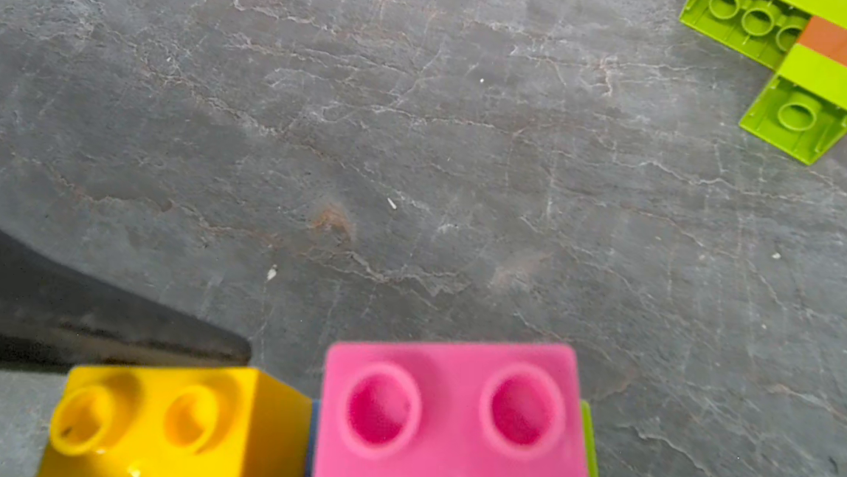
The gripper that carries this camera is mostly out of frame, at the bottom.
In the wrist camera view, aligning the jaws with the lime brick at x=752, y=1 takes a move of 5.4 in to the right and 2.3 in up.
The camera sees the lime brick at x=752, y=1 at a depth of 8.8 in.
